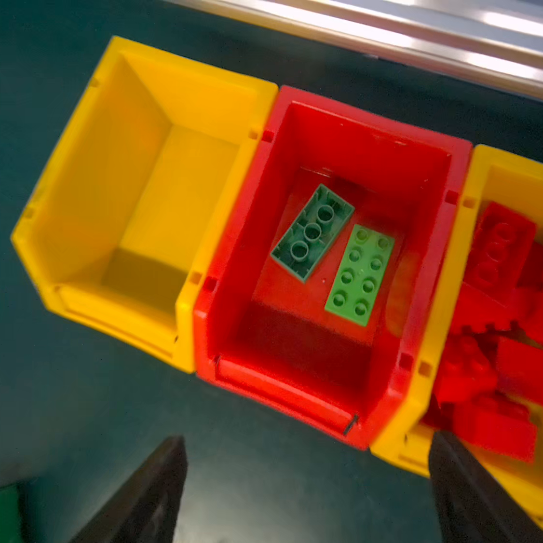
Going by the picture, should the green brick near x=363, y=266 be shifted right or left to make it more off-centre?

right

Pushing it away from the image centre, which direction does the green brick near x=363, y=266 go: right or left?

right

Of the right or left border of the picture, which does the yellow bin near x=118, y=230 sit nearer to?

left

Dragging the yellow bin near x=118, y=230 to the left in the image: away from the centre or toward the centre?

away from the centre

